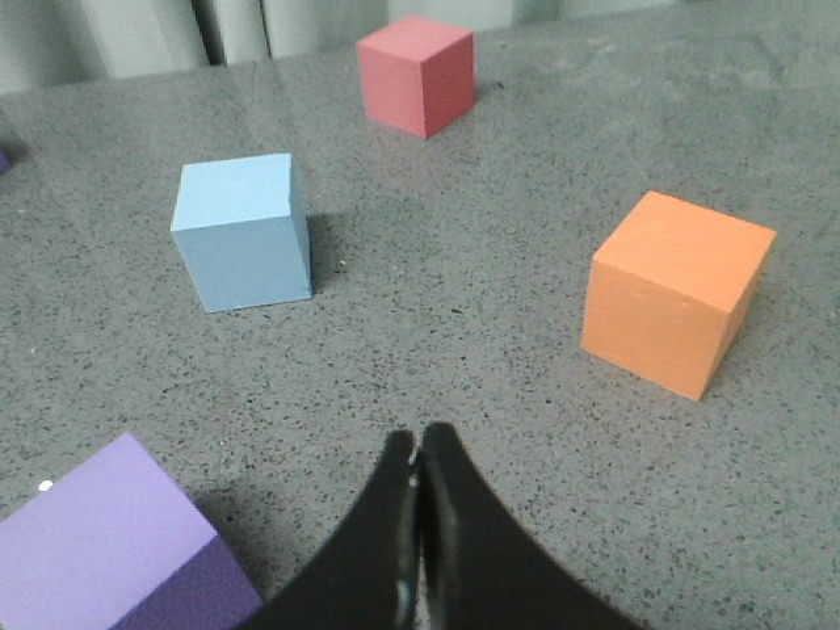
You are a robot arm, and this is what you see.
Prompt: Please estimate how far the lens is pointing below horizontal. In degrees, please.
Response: 46

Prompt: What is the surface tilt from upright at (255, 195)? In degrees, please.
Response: 90

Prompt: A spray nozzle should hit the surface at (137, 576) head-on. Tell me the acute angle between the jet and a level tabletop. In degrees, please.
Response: 89

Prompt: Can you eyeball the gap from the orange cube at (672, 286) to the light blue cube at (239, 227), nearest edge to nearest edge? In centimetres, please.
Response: 14.7

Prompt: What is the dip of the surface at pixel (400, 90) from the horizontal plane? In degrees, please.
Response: 90

